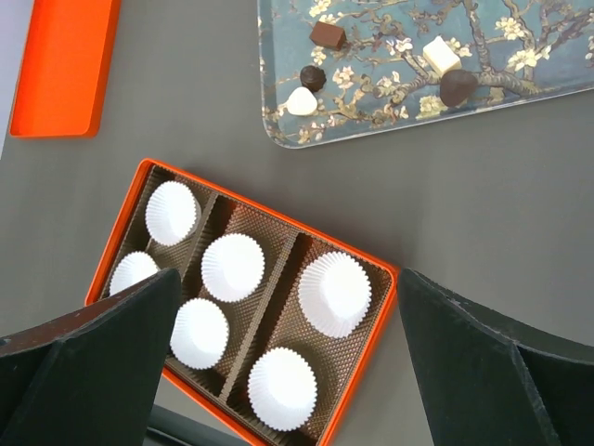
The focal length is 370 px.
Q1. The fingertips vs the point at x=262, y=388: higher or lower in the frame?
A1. higher

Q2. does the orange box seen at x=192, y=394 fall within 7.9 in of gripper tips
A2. no

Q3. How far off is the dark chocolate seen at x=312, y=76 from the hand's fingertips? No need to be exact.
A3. 12 in

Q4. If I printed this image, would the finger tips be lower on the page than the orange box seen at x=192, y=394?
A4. no

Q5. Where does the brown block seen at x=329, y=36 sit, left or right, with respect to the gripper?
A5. right

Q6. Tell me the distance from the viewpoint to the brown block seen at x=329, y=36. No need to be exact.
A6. 15 in

